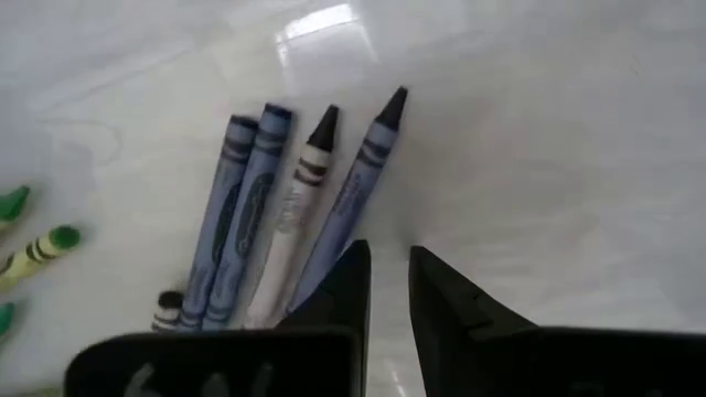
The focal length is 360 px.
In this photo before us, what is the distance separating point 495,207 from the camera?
4.07 inches

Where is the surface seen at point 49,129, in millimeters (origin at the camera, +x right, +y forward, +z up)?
(-102, 117, 23)

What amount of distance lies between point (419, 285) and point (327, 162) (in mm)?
44

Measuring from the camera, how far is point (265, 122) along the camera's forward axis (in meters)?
0.102

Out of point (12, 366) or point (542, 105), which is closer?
point (542, 105)

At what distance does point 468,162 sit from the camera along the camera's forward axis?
0.332 feet

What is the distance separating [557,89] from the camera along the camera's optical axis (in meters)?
0.093

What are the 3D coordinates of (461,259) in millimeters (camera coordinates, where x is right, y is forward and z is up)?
(32, 109, -18)

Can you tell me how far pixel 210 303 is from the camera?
0.383 feet

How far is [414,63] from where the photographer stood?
9.7 centimetres

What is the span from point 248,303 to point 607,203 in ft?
0.373

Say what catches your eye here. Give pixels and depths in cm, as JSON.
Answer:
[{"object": "loose crayons", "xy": [291, 213], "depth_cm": 10.8}]

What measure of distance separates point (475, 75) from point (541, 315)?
75 mm

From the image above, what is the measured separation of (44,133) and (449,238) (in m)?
0.137

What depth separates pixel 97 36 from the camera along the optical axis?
10.7cm

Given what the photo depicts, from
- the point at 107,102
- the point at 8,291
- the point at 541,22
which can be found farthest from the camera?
the point at 8,291

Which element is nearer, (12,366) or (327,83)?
(327,83)

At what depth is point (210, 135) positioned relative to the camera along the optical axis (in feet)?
0.361
